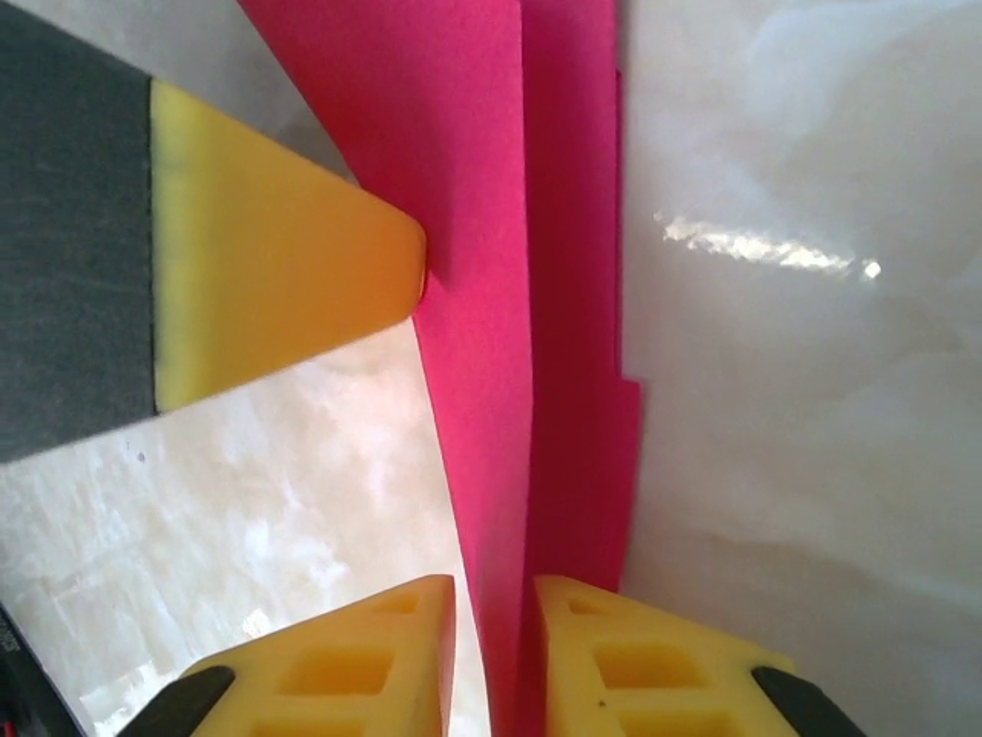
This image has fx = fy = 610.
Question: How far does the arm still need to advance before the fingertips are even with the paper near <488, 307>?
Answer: 2.4 cm in the pointing direction.

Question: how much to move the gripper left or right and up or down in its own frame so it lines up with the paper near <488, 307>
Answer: Shift 0.1 cm left and 4.0 cm up.

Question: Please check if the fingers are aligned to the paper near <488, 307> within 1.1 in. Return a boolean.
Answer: False

